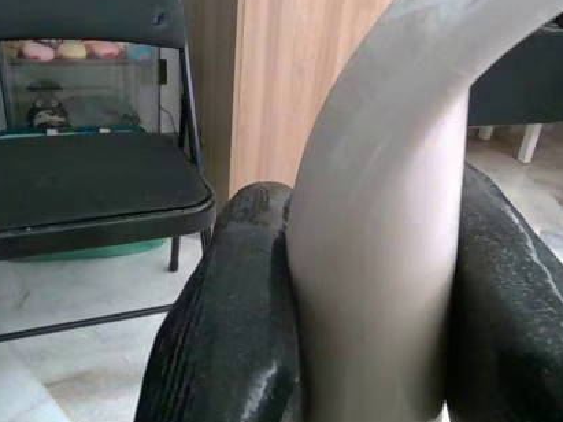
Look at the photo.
(1) Now find how far the spot at pixel (333, 337) is from the spot at pixel (348, 418). Measure in centimetres. Roughly is fine. Spell it out.
Solution: one centimetre
(2) Depth of the spot at pixel (417, 332) from the viewer? Measure in centimetres. Roughly is fine. Spell it out.
Solution: seven centimetres
(3) Can you tell how far the spot at pixel (274, 144) is from the camera? Measure in centimetres. Roughly is fine. Spell it out.
Solution: one hundred thirty-nine centimetres
(4) depth of the spot at pixel (276, 233)
Measure in centimetres. Roughly is fine. Spell it out.
Solution: six centimetres
